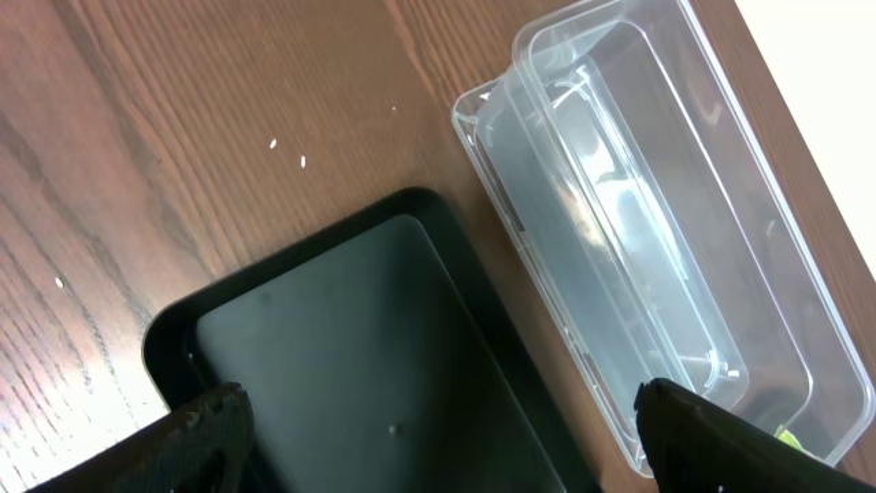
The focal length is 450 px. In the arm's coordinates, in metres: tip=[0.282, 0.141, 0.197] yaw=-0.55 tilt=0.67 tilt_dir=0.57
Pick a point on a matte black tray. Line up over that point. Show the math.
Matte black tray: pixel (357, 329)
Spot straight below the gripper: (334, 339)
Error right in the picture ≈ 0.015 m
Error up in the picture ≈ 0.006 m
Picture right, in the arm's axes = (cos(yaw), sin(yaw)) = (cos(-0.55), sin(-0.55)) = (0.853, -0.523)
Picture up, in the arm's axes = (-sin(yaw), cos(yaw)) = (0.523, 0.853)
Move = error right × picture right + error up × picture up = 0.015 × (0.853, -0.523) + 0.006 × (0.523, 0.853) = (0.016, -0.003) m
Target = tip + move = (0.282, 0.141) + (0.016, -0.003) = (0.298, 0.138) m
Distance to move = √(0.016² + (-0.003)²) = 0.016 m
Lined up before moving (within 0.02 m)? 0.016 < 0.02, so yes
